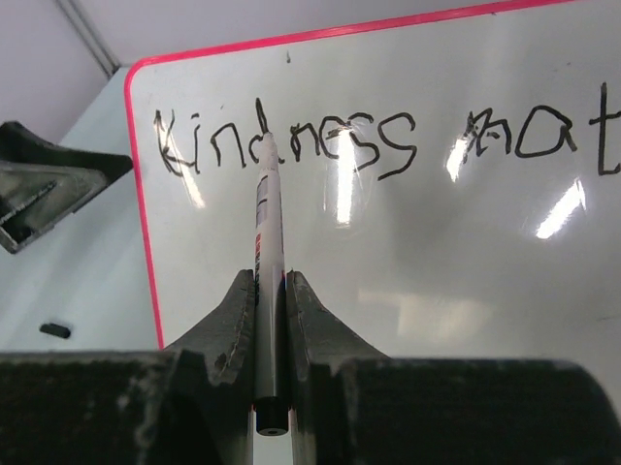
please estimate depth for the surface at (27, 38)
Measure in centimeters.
Looks like 69.8 centimeters.
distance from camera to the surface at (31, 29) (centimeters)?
It's about 70.0 centimeters away.
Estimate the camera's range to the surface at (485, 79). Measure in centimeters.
The surface at (485, 79) sits about 26.8 centimeters away.
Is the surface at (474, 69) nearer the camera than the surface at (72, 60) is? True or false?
true
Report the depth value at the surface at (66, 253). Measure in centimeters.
55.4 centimeters or so.
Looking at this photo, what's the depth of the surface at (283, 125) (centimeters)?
About 30.3 centimeters from the camera.
